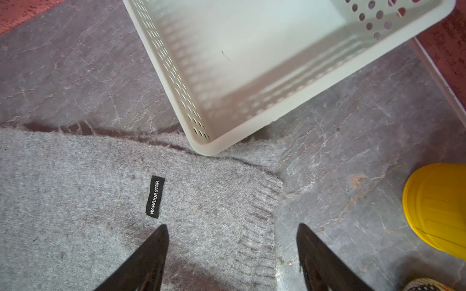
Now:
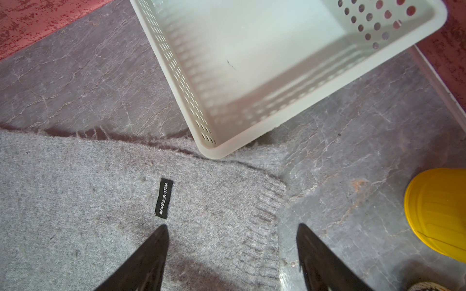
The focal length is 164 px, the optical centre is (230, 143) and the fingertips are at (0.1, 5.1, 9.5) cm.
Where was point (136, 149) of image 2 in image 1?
[124, 145]
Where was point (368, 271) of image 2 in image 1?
[365, 268]
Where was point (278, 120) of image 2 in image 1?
[275, 114]
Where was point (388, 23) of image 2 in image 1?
[391, 11]
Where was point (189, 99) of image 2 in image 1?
[180, 91]
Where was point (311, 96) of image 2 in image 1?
[309, 89]
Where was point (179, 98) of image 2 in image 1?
[170, 90]
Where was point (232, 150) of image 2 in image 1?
[226, 146]
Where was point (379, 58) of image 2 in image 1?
[380, 49]
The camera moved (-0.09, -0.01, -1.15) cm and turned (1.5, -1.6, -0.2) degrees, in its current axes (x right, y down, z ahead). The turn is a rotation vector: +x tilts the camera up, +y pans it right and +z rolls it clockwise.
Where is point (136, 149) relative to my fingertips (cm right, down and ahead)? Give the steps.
In image 1: (124, 145)
Lens distortion: small
With the camera's turn undone = (124, 145) rotated by (-1.5, 1.6, 0.2) degrees = (130, 149)
Shift in x = 130 - 136 = -6 px, too small to triangulate
Depth by eye: about 25.9 cm
Right of the camera: about -14.9 cm
Down from the camera: about 0.8 cm
Offset = (right, down, depth) - fingertips = (-14.9, 0.8, 25.9) - (0.1, 5.1, 9.5) = (-15.0, -4.3, 16.4) cm
If I closed now, would that point be between the fingertips? no
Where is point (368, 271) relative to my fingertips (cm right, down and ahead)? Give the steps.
In image 1: (365, 268)
Lens distortion: small
With the camera's turn undone = (365, 268) rotated by (-1.5, 1.6, 0.2) degrees = (375, 279)
Shift in y = 279 - 271 = 8 px, too small to triangulate
Depth by eye: about 19.2 cm
Right of the camera: about 16.3 cm
Down from the camera: about 14.0 cm
Offset = (right, down, depth) - fingertips = (16.3, 14.0, 19.2) - (0.1, 5.1, 9.5) = (16.2, 8.9, 9.7) cm
If I closed now, would that point be between the fingertips? no
